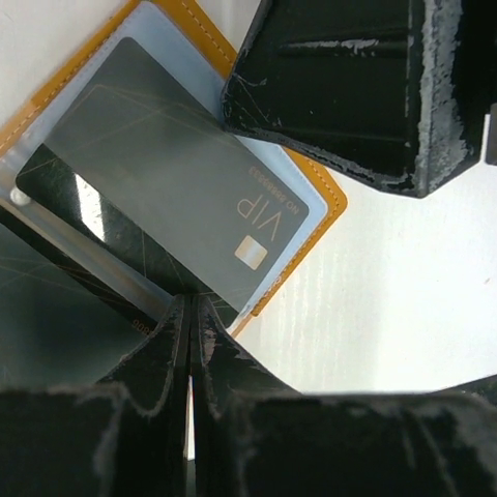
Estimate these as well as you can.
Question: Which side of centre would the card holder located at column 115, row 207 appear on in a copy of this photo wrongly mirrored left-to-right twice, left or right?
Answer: Left.

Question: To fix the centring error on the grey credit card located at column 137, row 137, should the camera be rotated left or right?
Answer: Left.

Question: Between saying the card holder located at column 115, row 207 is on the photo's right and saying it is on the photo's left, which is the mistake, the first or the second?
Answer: The first.

